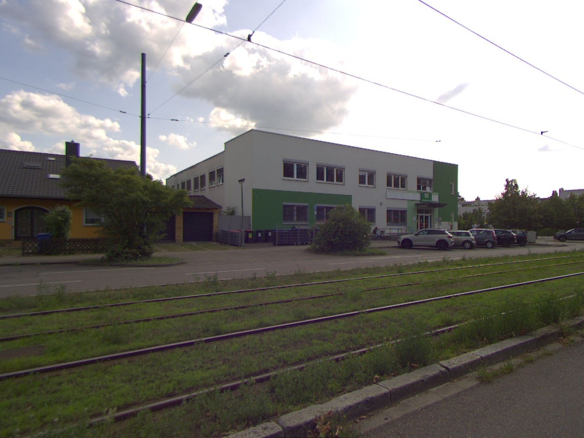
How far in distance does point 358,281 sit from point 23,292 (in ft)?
25.7

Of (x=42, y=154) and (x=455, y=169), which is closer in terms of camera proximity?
(x=42, y=154)

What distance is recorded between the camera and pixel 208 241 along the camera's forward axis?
2665cm

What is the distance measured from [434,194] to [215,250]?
31.5 metres

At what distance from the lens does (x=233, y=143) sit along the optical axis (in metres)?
33.8

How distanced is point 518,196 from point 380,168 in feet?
73.7

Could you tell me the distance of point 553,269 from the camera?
11.4 meters

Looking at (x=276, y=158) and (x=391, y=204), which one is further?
(x=391, y=204)

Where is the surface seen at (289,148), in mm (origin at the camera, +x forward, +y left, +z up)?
(32720, 134, 6191)

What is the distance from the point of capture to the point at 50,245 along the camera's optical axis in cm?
1957

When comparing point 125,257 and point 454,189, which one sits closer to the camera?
point 125,257

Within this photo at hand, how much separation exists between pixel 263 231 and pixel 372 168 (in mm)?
14318

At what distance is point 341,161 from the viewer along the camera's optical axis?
118ft

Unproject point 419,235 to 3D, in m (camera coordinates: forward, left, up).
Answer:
(26.86, -9.79, -1.22)

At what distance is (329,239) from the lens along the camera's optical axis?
2195 centimetres

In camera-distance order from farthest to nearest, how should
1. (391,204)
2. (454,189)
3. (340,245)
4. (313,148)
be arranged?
(454,189), (391,204), (313,148), (340,245)

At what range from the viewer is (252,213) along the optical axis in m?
30.8

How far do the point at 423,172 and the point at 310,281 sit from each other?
37.4 metres

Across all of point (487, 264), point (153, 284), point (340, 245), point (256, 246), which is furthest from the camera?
point (256, 246)

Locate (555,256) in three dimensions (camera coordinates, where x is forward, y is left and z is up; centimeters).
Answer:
(1549, -1196, -163)

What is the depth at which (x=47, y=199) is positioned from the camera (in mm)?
26138

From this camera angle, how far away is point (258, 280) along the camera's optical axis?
9444mm

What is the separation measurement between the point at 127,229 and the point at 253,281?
10.3m
